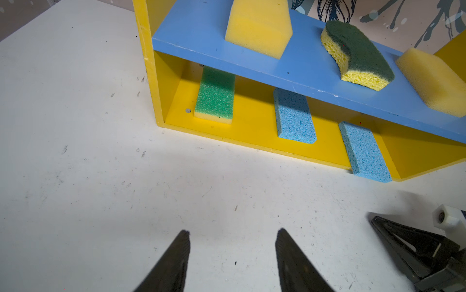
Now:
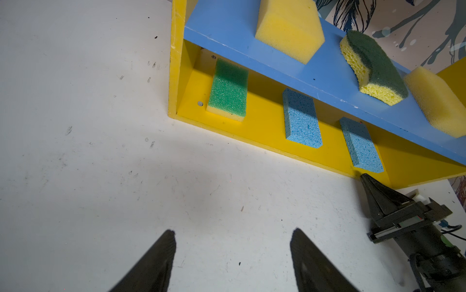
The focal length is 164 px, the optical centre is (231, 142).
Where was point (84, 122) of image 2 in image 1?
[79, 140]
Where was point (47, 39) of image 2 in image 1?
[43, 69]
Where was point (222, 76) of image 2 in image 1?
[208, 81]
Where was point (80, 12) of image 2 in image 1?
[73, 41]
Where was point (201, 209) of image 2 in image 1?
[193, 212]
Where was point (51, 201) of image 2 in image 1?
[49, 216]
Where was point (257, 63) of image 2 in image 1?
[227, 63]
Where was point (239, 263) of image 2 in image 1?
[235, 263]
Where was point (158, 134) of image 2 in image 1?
[149, 144]
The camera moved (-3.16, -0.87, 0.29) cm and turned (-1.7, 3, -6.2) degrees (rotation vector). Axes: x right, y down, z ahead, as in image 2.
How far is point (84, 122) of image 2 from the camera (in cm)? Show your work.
Match in image 1: (79, 140)
Lens distortion: small
Corrected for the turn = (79, 140) rotated by (1.7, -3, 6.2) degrees = (63, 117)
Parallax in x = 63 - 84 = -21 px
Pixels from centre = 63 - 231 = -168 px
Depth = (focal length * move right - pixels from centre * move ahead) / parallax = (164 * (-3.16) - (-168) * 0.29) / (-21) = (-518.24 - (-48.72)) / (-21) = -469.52 / (-21) = 22.4 cm
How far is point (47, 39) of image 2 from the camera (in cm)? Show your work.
Match in image 1: (43, 69)
Lens distortion: small, but non-square pixels can throw off triangulation
Depth: about 25.3 cm
